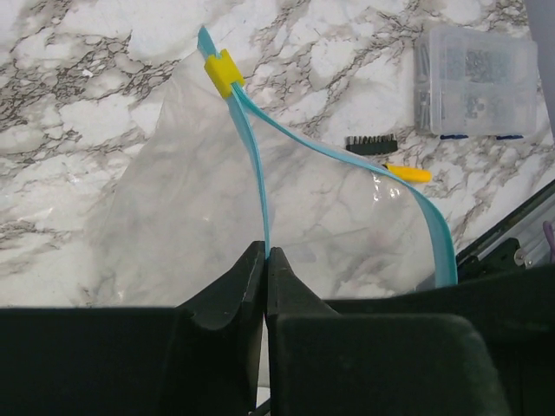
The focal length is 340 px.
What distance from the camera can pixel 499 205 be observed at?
21.61 inches

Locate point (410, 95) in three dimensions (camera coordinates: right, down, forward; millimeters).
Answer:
(177, -158, 458)

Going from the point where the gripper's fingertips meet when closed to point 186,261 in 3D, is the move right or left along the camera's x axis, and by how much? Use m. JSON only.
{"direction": "left", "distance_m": 0.091}

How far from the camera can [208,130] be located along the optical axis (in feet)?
1.155

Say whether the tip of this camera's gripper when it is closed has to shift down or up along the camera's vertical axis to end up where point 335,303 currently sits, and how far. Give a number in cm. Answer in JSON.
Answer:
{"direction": "down", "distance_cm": 2.5}

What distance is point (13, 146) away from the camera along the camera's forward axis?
0.940 ft

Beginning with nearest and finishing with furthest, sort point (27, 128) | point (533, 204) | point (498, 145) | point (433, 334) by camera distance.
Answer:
point (433, 334), point (27, 128), point (498, 145), point (533, 204)

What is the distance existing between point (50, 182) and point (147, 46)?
15.5 centimetres

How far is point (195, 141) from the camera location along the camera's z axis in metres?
0.348

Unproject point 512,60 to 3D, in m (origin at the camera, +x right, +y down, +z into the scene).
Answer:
(0.353, -0.230, 0.509)

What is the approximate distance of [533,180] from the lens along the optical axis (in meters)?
0.582

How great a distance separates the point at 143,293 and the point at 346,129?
0.974ft

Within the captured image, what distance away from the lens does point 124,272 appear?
32.9cm

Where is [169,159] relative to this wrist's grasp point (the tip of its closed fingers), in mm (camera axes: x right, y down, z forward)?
(-104, -72, 189)

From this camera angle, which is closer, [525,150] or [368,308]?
[368,308]

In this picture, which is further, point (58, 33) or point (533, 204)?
point (533, 204)

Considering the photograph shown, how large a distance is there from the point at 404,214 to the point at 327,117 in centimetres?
17.4

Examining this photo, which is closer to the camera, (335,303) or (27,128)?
(335,303)

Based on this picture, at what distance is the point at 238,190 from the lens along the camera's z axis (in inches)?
14.56

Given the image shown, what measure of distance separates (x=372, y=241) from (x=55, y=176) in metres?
0.362

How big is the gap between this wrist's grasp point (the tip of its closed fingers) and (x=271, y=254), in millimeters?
22

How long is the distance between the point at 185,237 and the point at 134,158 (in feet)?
0.301

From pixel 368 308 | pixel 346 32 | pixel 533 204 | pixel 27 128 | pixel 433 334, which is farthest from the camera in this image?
pixel 533 204

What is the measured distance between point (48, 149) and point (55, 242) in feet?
0.272

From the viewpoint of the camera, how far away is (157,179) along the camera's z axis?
0.335 m

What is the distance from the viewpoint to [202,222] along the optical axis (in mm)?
356

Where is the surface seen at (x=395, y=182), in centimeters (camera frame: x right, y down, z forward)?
(15.7, -4.0, 45.7)
